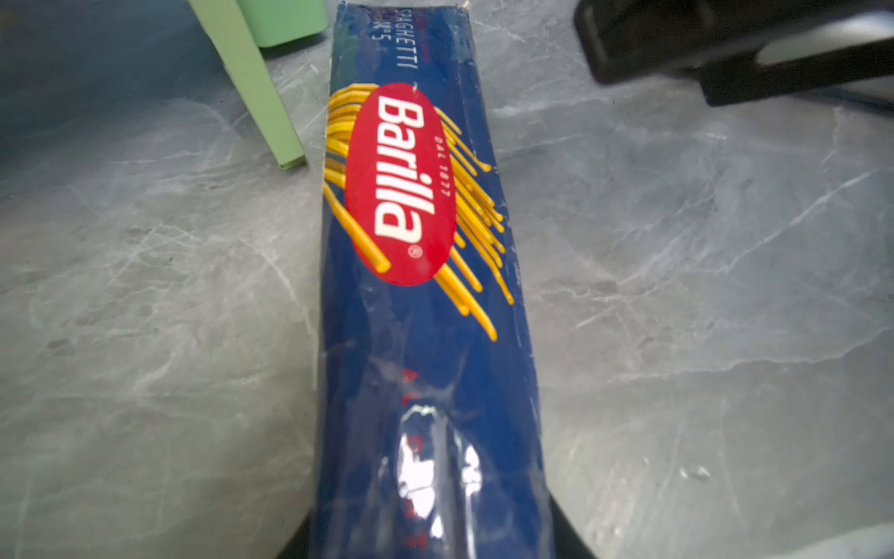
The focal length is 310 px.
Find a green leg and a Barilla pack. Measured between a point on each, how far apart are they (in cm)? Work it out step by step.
Green leg: at (240, 64), depth ≈ 10.9 cm
Barilla pack: at (433, 482), depth ≈ 5.7 cm
Gap across the image ≈ 12.4 cm
Depth gap = 10.9 − 5.7 = 5.2 cm
Straight-line distance = √(gap across the image² + depth gap²) = √(12.4² + 5.2²) = 13.4 cm
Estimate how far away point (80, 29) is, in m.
0.232
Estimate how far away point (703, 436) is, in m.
0.106
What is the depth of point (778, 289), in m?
0.131
